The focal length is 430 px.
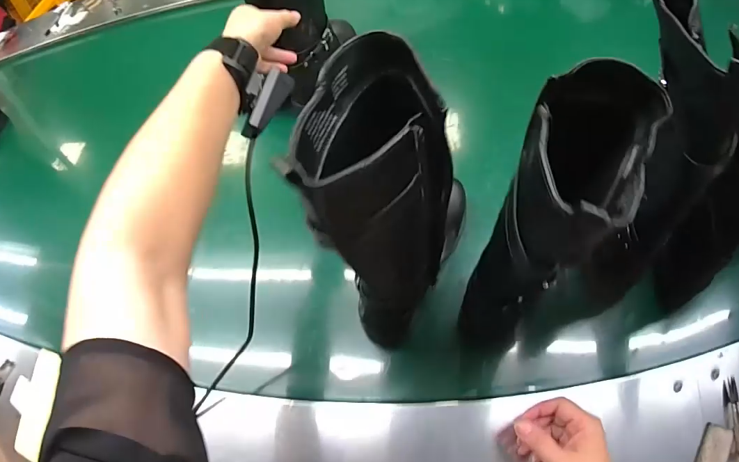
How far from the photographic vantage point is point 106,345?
0.19 m

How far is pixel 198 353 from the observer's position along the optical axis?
0.50 meters

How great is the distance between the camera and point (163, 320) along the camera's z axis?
9.03 inches

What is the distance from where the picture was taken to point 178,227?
0.853ft

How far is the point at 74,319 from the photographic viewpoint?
198 millimetres

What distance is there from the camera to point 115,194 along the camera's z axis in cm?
23.1
